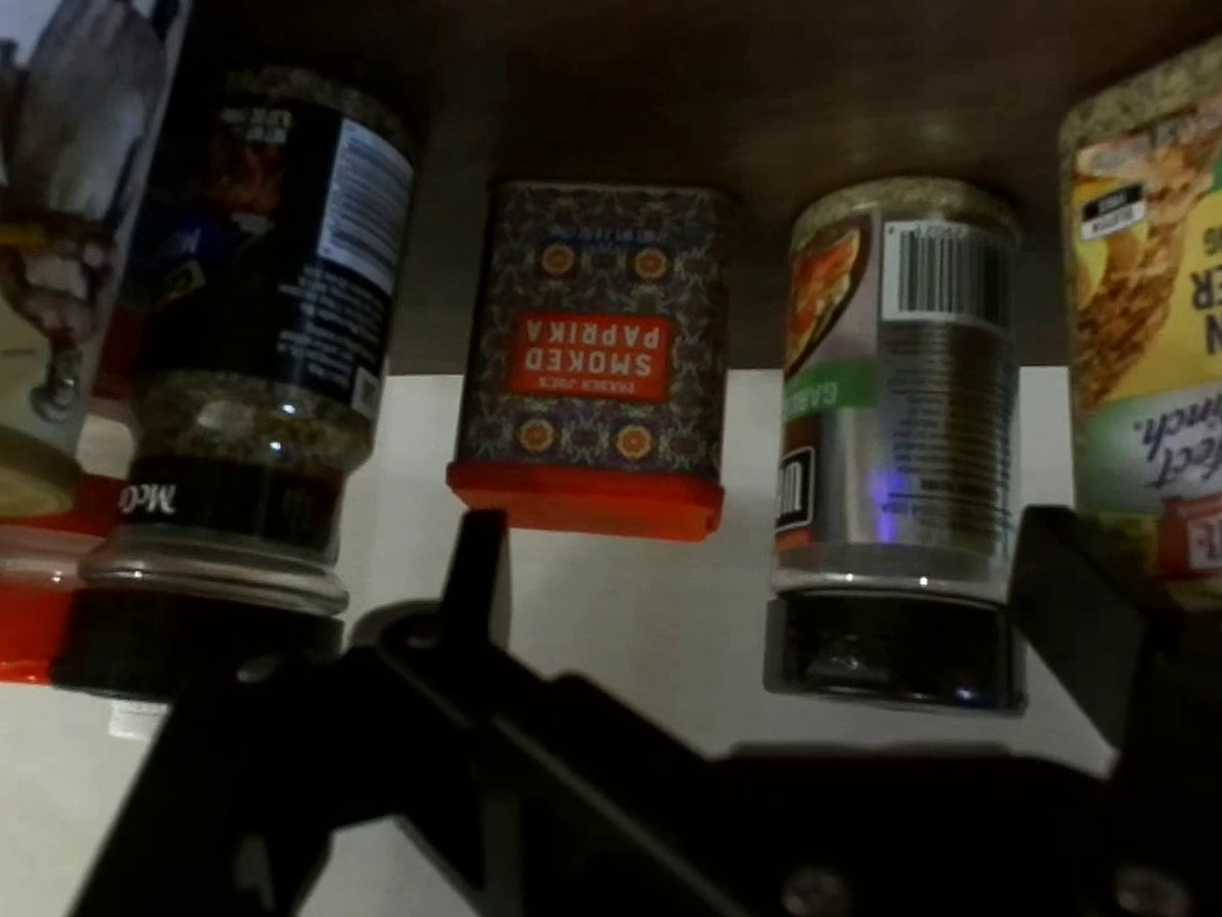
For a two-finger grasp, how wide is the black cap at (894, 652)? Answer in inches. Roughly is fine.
1 inch
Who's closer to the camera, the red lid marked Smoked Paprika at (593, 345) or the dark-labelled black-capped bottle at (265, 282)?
The dark-labelled black-capped bottle
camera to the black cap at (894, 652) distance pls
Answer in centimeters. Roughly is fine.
20 centimeters
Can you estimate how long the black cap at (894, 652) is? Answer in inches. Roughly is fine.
2 inches
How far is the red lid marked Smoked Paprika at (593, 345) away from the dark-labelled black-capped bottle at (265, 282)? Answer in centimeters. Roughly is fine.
7 centimeters
